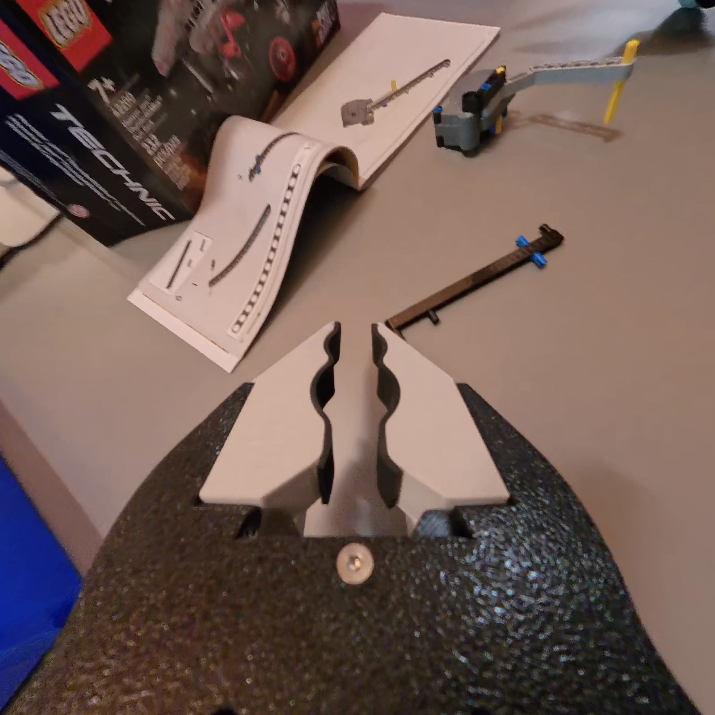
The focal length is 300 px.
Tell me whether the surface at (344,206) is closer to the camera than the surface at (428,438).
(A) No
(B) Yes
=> A
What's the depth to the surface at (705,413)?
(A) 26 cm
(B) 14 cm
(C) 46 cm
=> B
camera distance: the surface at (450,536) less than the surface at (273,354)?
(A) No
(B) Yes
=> B
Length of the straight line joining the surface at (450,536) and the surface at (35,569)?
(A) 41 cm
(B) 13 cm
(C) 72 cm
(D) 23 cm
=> D
